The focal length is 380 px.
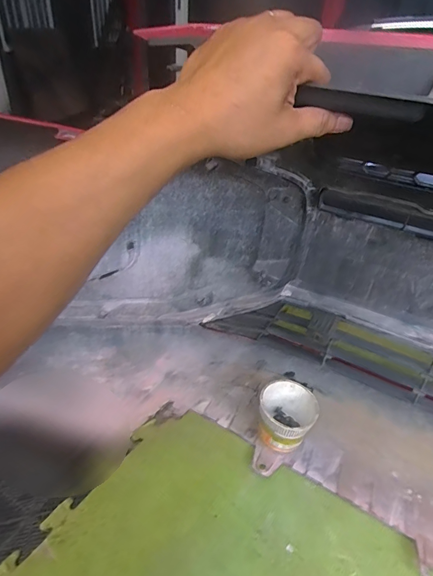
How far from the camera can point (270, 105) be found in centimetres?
26.4

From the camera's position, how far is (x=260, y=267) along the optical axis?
2.276ft

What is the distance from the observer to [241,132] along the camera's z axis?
268 mm

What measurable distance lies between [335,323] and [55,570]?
52.5cm

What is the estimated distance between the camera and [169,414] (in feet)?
2.17

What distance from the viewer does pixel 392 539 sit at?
531mm

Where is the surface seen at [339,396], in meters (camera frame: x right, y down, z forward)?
(0.234, 0.207, 0.718)

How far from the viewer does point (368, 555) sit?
1.711ft

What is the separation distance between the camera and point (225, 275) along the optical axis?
0.73 metres

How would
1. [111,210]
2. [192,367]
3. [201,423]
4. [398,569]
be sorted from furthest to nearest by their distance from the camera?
[192,367] > [201,423] > [398,569] > [111,210]

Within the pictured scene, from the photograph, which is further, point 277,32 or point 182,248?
point 182,248

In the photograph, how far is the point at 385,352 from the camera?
622 millimetres

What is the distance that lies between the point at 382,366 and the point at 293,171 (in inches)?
14.10

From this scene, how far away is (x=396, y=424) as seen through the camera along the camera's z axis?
2.210ft

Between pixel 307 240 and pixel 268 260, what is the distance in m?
0.08

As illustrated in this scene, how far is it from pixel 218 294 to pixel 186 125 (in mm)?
499

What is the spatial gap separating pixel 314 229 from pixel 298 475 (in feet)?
1.30

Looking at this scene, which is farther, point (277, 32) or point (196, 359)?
point (196, 359)

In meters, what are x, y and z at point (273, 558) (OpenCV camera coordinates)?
(0.079, 0.367, 0.520)

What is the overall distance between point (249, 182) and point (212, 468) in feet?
1.50

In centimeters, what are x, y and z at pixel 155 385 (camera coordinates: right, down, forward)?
(-11.7, 18.6, 73.2)

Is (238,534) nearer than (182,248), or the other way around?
(238,534)

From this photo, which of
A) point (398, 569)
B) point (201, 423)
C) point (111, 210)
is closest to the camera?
point (111, 210)
